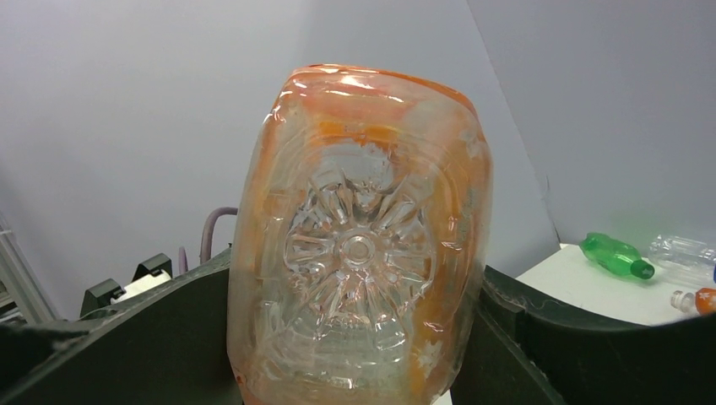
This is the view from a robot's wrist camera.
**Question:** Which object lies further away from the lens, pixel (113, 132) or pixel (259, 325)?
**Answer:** The more distant is pixel (113, 132).

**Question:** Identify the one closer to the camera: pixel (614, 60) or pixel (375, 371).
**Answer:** Pixel (375, 371), by the look of it.

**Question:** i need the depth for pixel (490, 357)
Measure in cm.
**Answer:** Looks like 9.0 centimeters.

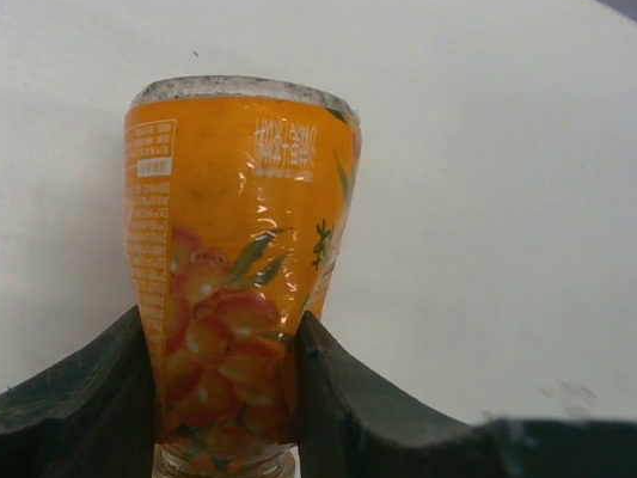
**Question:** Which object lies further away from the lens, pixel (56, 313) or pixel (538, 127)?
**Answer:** The more distant is pixel (538, 127).

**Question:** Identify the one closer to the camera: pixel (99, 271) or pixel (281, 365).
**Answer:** Pixel (281, 365), by the look of it.

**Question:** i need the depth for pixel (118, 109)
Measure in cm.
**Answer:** Looks like 17.8 centimeters.

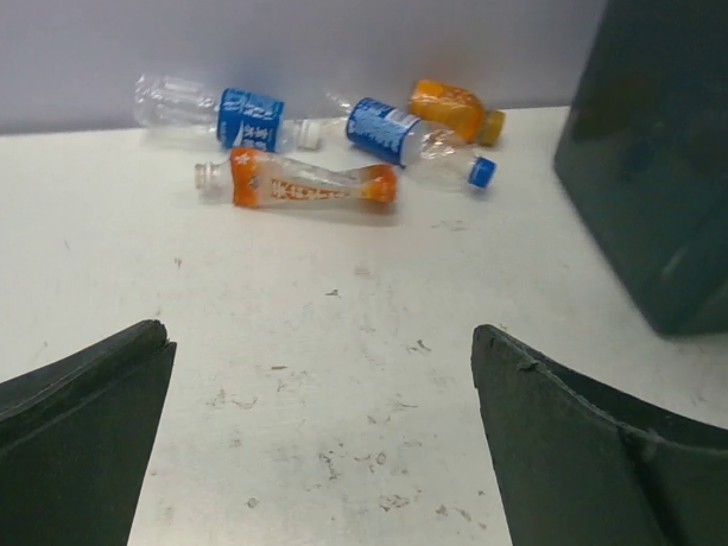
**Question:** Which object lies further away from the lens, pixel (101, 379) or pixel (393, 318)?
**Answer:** The more distant is pixel (393, 318).

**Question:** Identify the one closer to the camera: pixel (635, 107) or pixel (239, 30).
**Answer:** Pixel (635, 107), by the look of it.

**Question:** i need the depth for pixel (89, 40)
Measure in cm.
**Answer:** Looks like 53.6 centimeters.

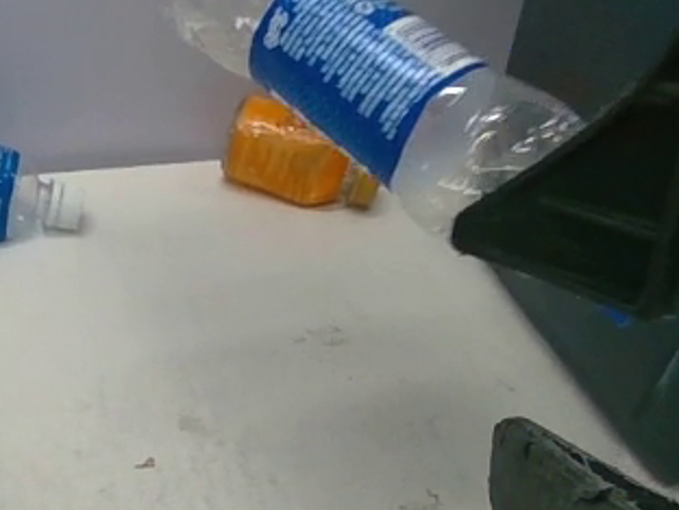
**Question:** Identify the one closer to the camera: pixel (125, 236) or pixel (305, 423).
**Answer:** Pixel (305, 423), by the look of it.

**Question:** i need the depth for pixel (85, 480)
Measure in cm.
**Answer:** Looks like 48.3 centimeters.

